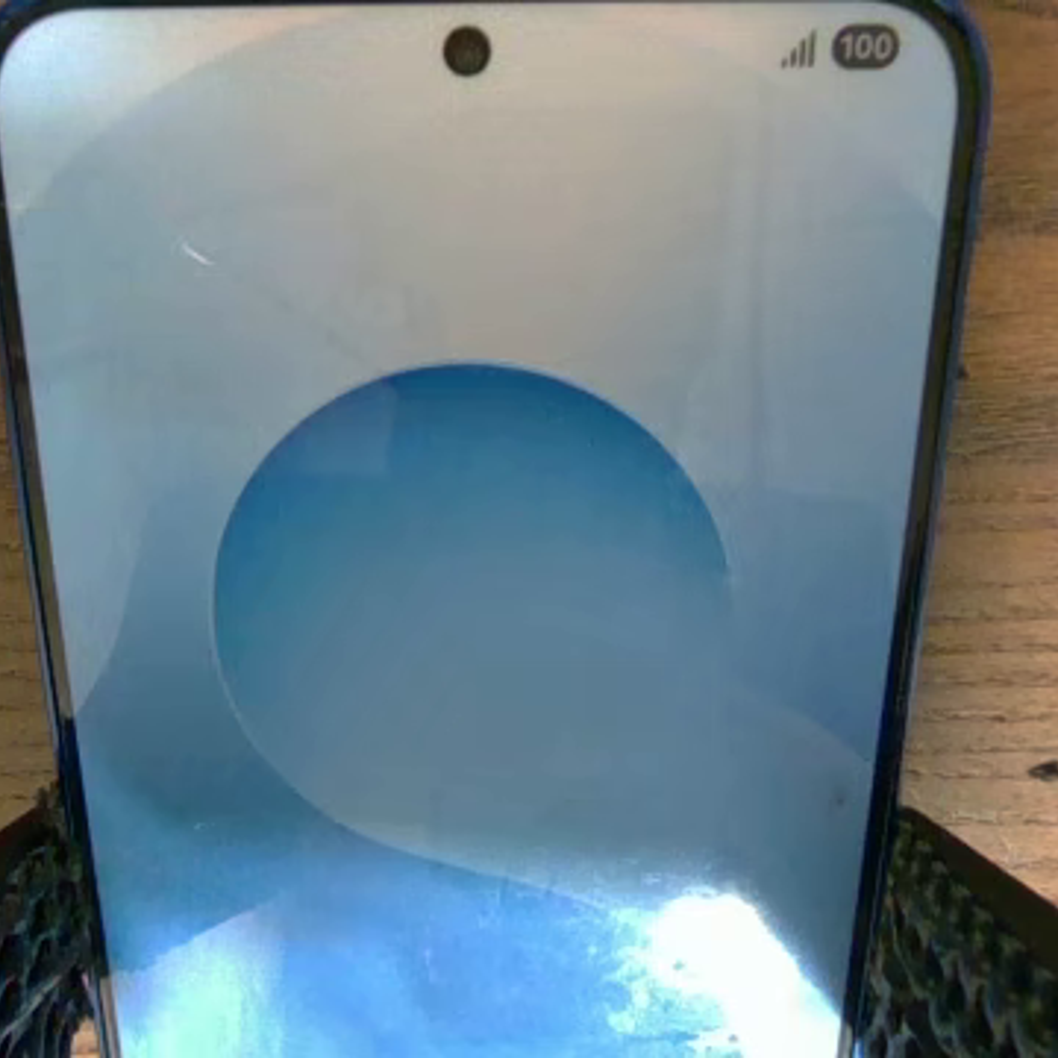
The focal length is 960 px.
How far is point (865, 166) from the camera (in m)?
0.071
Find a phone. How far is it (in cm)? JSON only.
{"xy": [480, 277], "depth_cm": 7.3}
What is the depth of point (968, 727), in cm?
9.3
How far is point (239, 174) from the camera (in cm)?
7.0
